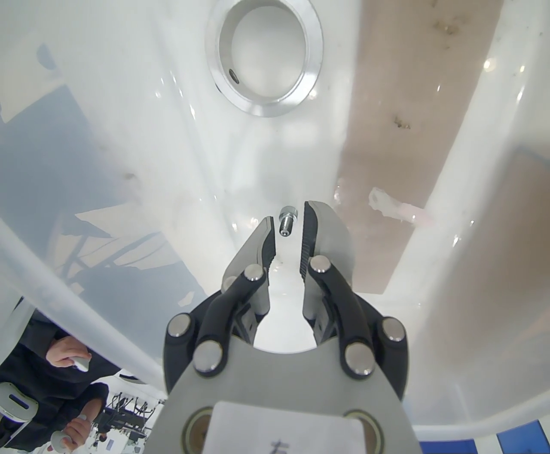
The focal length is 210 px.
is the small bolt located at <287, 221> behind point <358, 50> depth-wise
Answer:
yes
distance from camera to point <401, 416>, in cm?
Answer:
~4.7 cm
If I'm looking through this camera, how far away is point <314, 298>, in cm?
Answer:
~8.5 cm
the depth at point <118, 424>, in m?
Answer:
~3.899 m
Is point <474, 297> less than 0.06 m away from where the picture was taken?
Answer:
no
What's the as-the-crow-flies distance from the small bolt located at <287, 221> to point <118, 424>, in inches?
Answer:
~270.0 in
